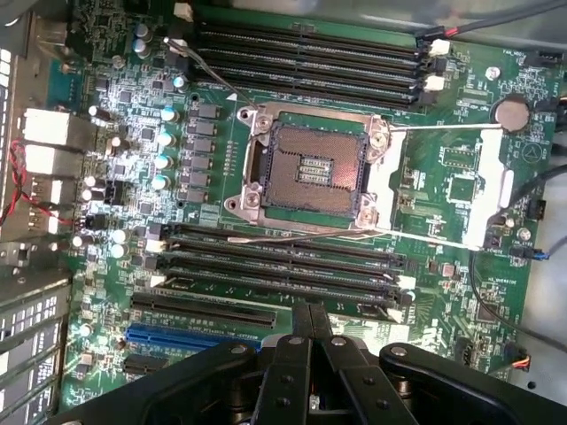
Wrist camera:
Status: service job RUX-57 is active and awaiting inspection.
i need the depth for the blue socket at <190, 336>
The camera is 21.5 centimetres from the blue socket at <190, 336>.
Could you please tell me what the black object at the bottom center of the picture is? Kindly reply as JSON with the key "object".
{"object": "robot gripper"}
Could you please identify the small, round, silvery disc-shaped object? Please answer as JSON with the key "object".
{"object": "coin cell battery"}
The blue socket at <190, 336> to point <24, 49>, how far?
That's roughly 18.4 centimetres.
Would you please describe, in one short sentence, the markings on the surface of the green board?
The green board is covered with fine printed traces and small pale markings.
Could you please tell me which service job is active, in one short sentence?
The active service job is RUX-57.
